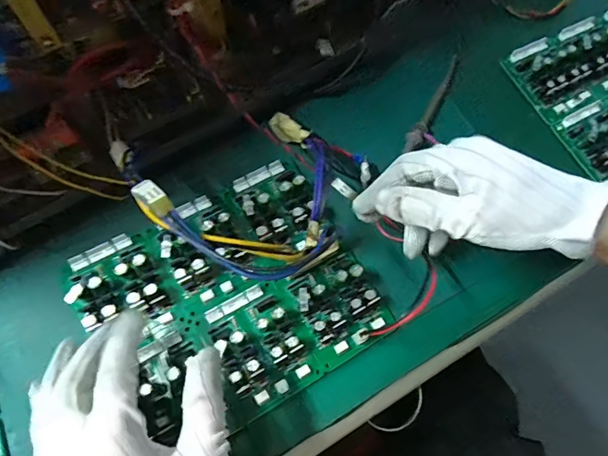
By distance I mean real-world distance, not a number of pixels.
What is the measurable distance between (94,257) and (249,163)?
14.7 cm

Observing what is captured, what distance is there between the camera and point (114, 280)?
1.099 ft

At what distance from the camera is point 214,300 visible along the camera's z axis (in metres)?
0.334

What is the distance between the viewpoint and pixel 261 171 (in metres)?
0.371

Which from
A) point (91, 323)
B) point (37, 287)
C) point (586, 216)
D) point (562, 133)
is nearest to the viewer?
point (586, 216)

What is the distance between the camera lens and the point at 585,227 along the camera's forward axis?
0.227 meters

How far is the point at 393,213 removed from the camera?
0.272m

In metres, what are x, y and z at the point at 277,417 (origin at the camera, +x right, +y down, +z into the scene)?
(-0.019, 0.140, 0.305)

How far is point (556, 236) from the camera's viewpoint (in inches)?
9.29

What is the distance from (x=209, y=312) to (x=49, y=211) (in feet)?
0.565

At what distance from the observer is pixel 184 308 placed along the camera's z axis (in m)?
0.333

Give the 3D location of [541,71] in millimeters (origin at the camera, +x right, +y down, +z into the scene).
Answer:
(235, -154, 408)

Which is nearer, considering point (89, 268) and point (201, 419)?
point (201, 419)

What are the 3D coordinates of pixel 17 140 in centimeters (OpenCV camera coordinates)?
(-19.5, -5.9, 30.2)

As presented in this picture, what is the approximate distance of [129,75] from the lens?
32.5 cm

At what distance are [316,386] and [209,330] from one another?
92 millimetres

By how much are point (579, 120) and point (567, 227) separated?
249 millimetres

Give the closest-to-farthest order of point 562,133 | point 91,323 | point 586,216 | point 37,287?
1. point 586,216
2. point 91,323
3. point 37,287
4. point 562,133

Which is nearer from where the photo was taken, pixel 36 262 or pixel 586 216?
pixel 586 216

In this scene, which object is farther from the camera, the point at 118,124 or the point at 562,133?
the point at 562,133

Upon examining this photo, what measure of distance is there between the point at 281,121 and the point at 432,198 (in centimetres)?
16.8

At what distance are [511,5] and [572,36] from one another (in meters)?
0.075

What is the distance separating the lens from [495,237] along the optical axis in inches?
9.63
